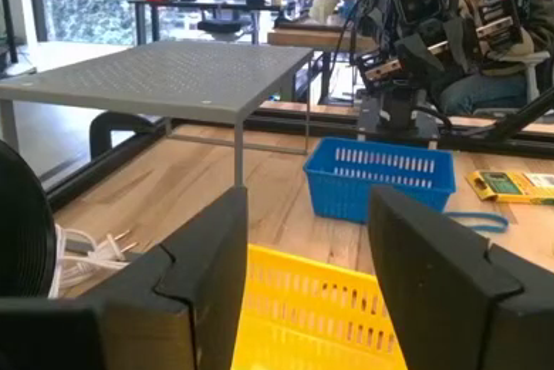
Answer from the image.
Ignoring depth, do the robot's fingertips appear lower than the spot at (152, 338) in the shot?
no
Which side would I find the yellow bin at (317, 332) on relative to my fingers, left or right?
right
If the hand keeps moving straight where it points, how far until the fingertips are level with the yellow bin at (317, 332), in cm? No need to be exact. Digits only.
16
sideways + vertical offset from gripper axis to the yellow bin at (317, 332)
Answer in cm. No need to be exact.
2 to the right, 20 down
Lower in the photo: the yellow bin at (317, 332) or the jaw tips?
the yellow bin at (317, 332)
